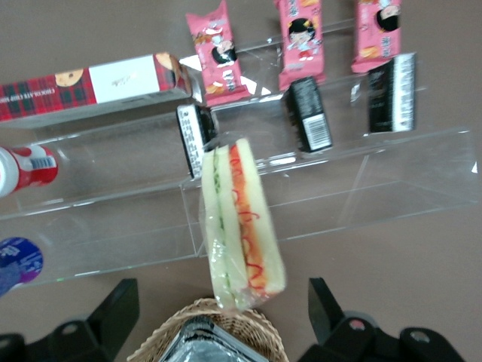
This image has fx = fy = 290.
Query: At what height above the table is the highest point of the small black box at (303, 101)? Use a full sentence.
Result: The top of the small black box at (303, 101) is 5.4 inches above the table.
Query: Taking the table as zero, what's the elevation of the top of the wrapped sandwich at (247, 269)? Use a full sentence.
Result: The top of the wrapped sandwich at (247, 269) is 9.7 inches above the table.
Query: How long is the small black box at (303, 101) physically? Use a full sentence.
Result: The real-world length of the small black box at (303, 101) comes to approximately 2.9 inches.
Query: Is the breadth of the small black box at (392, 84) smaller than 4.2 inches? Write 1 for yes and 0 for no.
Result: 1
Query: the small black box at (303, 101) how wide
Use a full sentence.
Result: From the image, the width of the small black box at (303, 101) is estimated at 1.5 inches.
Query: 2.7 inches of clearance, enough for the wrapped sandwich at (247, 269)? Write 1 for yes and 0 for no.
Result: 1
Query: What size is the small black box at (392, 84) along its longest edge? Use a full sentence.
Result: The span of the small black box at (392, 84) along its longest direction is 2.8 inches.
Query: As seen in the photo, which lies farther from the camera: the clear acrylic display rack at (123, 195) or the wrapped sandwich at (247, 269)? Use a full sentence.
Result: Of the clear acrylic display rack at (123, 195) and the wrapped sandwich at (247, 269), the more remote from the camera is the clear acrylic display rack.
